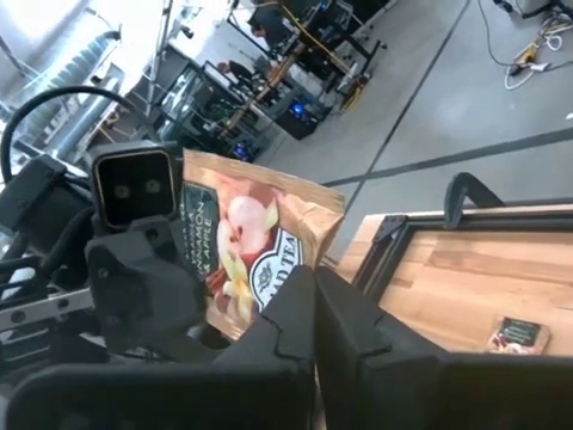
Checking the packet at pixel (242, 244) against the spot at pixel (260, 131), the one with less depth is the packet at pixel (242, 244).
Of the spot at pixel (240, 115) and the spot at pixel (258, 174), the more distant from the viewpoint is the spot at pixel (240, 115).
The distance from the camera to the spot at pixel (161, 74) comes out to 17.2 feet.
